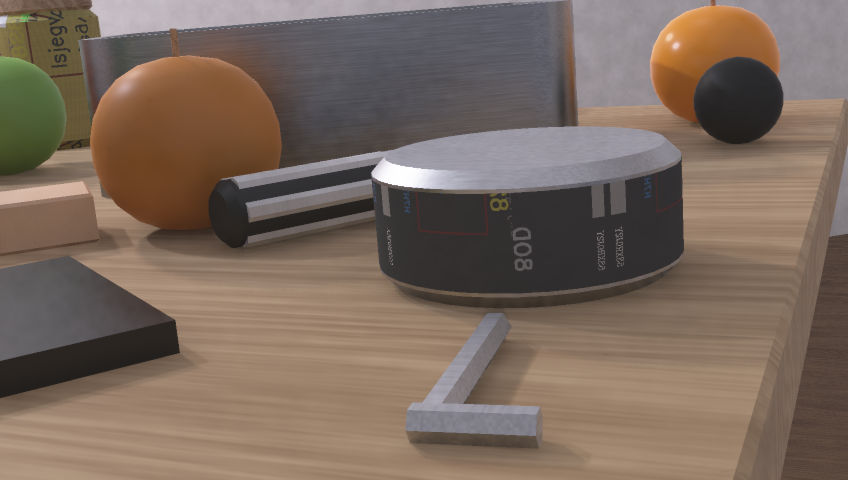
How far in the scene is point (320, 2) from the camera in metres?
3.132

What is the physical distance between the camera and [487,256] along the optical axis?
25.7cm

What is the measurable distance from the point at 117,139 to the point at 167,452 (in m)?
0.193

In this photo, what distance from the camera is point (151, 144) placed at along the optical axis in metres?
0.356

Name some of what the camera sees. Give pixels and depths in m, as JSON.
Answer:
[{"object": "hex key", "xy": [473, 420], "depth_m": 0.182}, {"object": "ball", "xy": [738, 100], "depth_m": 0.466}]

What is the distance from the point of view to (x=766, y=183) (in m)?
0.392

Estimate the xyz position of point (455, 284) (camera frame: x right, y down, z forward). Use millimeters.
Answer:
(8, 11, 262)

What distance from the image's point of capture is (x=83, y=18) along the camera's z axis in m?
0.677

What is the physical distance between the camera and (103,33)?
2.969 m

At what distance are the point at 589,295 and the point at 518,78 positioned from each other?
0.237 metres

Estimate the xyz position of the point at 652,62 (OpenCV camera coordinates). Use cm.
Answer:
(12.1, -9.4, 55.7)

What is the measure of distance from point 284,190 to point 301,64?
13.2 centimetres

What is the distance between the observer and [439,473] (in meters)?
0.174

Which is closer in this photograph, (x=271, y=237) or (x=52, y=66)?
(x=271, y=237)

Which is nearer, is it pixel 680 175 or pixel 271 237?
pixel 680 175

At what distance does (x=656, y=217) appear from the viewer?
26.5cm

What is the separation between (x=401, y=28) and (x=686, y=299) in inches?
9.78

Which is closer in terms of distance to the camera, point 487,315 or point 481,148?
point 487,315
